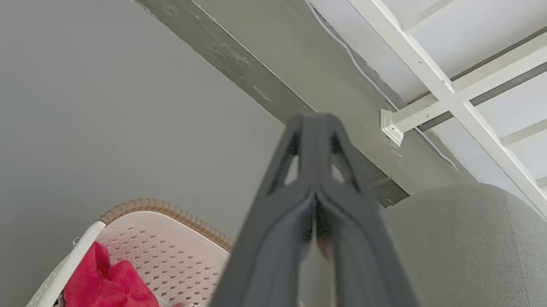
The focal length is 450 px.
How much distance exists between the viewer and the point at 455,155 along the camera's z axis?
4.099 ft

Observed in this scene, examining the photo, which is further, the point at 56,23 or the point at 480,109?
the point at 480,109

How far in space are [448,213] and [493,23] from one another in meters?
0.578

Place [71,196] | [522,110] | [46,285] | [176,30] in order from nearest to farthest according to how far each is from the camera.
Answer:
1. [46,285]
2. [71,196]
3. [176,30]
4. [522,110]

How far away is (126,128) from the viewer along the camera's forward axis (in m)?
0.607

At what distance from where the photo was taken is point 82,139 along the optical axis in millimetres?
555

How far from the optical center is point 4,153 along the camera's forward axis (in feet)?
1.595

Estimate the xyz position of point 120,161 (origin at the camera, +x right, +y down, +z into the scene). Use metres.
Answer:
(-0.195, 0.009, 0.582)

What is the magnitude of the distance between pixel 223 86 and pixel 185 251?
0.364 metres

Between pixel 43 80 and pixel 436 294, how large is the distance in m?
0.568

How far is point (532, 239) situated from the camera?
609 mm

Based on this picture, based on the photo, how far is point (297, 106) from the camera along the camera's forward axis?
810mm

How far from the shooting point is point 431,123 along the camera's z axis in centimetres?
117.1

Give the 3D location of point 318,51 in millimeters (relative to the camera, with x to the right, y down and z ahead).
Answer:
(96, -219, 932)

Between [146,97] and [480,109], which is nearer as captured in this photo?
[146,97]

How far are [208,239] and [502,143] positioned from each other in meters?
0.807

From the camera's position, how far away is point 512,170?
1.025 m

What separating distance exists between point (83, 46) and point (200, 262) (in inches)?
13.23

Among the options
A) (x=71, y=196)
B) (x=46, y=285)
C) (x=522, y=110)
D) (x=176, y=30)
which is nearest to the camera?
(x=46, y=285)

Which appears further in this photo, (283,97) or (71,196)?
(283,97)

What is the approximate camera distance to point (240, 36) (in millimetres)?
749

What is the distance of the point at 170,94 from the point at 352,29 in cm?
53.9

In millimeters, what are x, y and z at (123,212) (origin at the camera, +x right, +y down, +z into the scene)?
(-129, 50, 400)
